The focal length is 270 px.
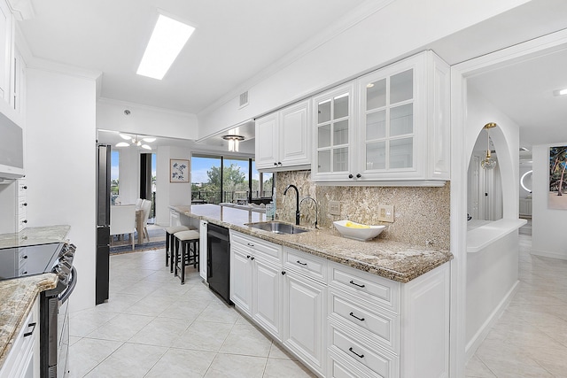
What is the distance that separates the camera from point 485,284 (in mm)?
2455

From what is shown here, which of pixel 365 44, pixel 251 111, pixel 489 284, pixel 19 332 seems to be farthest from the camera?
pixel 251 111

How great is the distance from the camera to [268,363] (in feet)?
6.70

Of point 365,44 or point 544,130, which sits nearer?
point 365,44

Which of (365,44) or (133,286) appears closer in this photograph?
(365,44)

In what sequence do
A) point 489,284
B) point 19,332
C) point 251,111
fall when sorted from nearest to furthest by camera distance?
point 19,332 → point 489,284 → point 251,111

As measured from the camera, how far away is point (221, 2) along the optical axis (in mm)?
1885

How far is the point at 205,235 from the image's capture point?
337 centimetres

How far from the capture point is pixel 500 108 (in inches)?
109

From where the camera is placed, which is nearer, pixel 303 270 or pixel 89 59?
pixel 303 270

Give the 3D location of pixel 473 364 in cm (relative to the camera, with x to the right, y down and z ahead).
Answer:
(147, 135, 208)

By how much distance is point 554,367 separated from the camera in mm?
2066

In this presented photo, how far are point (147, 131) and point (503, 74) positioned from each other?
446cm

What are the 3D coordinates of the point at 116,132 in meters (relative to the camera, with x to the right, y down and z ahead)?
(-2.55, -0.87, 4.12)

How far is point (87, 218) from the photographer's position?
2.94 m

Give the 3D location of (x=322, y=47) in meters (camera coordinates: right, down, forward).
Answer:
(0.33, -1.19, 2.27)

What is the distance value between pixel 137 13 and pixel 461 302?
123 inches

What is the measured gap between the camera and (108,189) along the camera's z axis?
10.1ft

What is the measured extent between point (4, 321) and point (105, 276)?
2.46m

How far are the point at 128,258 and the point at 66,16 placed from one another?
3.86 metres

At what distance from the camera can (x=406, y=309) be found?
137cm

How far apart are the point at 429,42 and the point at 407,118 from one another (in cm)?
44

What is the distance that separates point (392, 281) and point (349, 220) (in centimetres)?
106
